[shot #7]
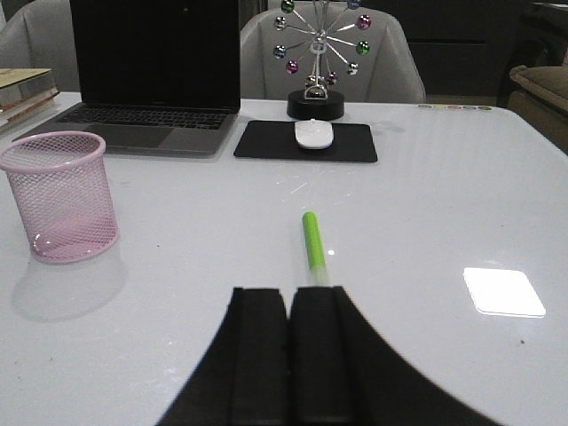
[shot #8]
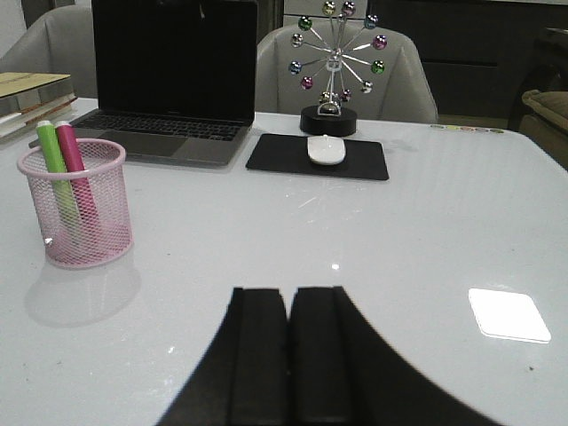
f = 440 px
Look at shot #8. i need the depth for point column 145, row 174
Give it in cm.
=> Depth: 60.3 cm.
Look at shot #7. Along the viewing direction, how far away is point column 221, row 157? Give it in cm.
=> That's 62.7 cm.
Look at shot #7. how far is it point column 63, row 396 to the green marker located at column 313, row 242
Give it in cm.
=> Around 23.5 cm, point to point.
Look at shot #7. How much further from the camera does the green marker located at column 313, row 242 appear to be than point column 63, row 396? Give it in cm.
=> The gap is 13.3 cm.
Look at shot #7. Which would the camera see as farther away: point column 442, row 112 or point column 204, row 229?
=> Point column 442, row 112, I'd say.
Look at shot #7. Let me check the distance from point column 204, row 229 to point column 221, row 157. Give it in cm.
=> The distance is about 19.1 cm.
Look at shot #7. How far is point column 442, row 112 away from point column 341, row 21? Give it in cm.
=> About 36.3 cm apart.
